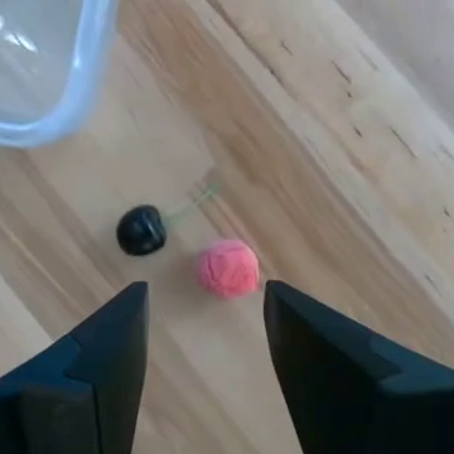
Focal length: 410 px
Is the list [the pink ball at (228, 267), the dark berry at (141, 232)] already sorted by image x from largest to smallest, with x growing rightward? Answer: Yes.
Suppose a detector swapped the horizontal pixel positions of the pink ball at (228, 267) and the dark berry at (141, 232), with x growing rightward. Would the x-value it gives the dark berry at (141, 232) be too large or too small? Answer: Too large.
